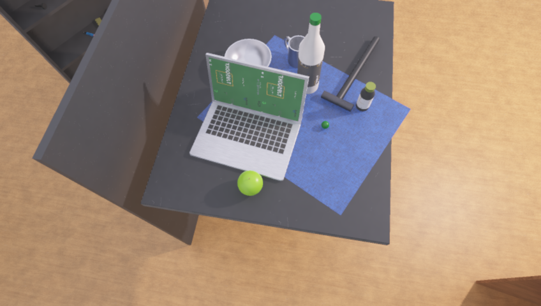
Taking depth into account, the laptop located at (251,116) and the bottle located at (311,53) are 0.9 feet apart.
Out of the hammer located at (350,79) and the bottle located at (311,53), closest to the camera is the bottle.
Seen from the camera, the point at (441,262) lies at a depth of 5.6 feet.
The distance of the hammer located at (350,79) from the point at (249,54) is about 1.2 feet.
The point at (513,77) is more remote from the camera than the point at (249,54) by 3.2 feet.
In this image, the depth of the laptop located at (251,116) is roughly 3.5 feet.
As the crow flies, the point at (281,13) to the point at (395,93) is 3.9 feet.
The distance between the lens and the point at (452,160) is 6.3 feet.
